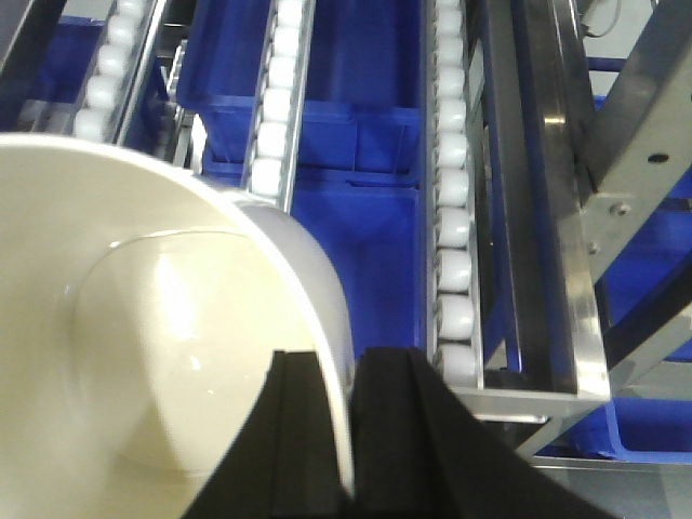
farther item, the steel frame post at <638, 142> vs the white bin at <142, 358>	steel frame post
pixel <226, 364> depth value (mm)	172
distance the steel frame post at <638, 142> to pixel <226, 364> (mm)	286
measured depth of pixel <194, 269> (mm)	169
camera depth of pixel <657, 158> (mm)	340
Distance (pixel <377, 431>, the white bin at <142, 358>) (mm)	111
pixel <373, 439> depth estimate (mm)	86
